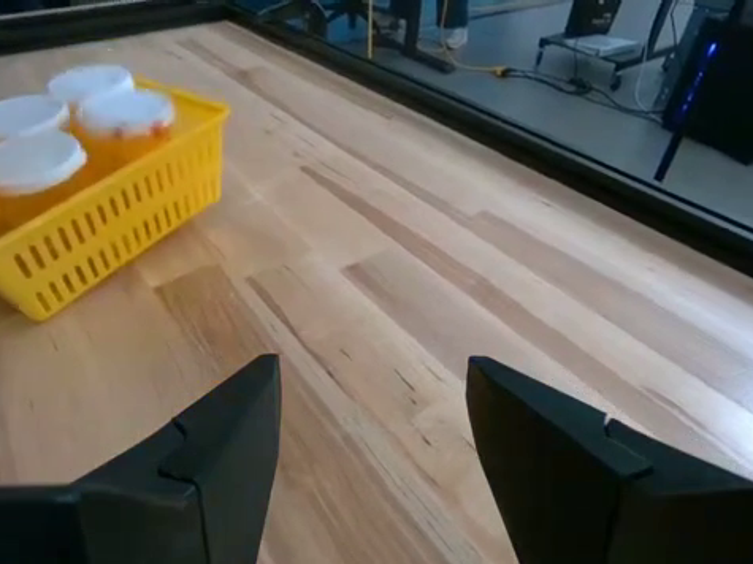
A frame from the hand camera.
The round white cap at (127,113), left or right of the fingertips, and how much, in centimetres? Looks like 11.8 centimetres to the left.
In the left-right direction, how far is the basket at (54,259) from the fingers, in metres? 0.136 metres to the left.
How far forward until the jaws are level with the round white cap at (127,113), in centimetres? 18.6 centimetres forward.
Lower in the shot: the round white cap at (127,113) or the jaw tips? The jaw tips are lower in the shot.
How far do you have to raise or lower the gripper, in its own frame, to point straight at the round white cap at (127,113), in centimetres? You'd move 4.7 centimetres up.
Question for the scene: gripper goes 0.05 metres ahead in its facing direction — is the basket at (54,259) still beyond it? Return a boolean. true
